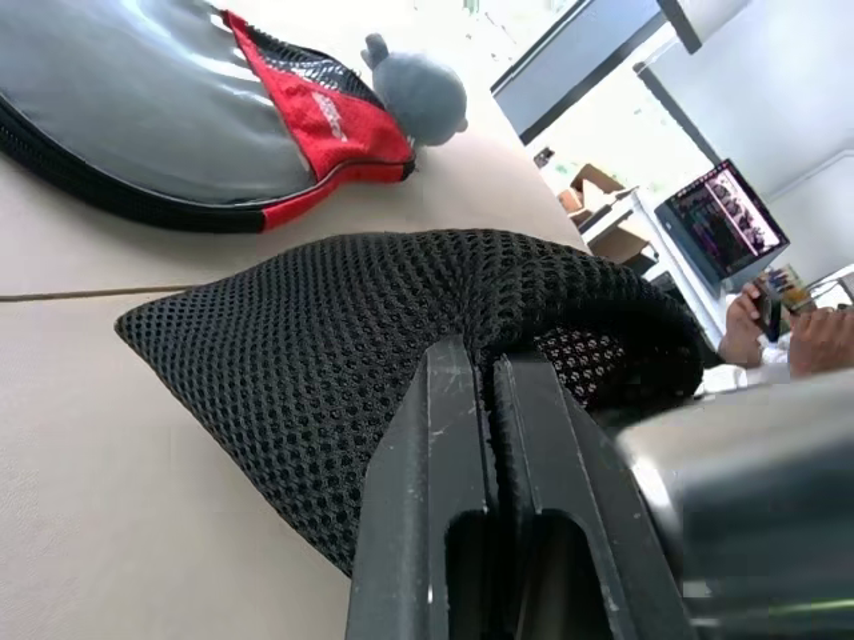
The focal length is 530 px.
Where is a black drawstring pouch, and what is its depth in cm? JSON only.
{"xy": [334, 372], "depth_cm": 12.3}
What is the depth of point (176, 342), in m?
0.17
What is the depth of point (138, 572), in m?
0.16
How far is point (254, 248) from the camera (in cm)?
26.2
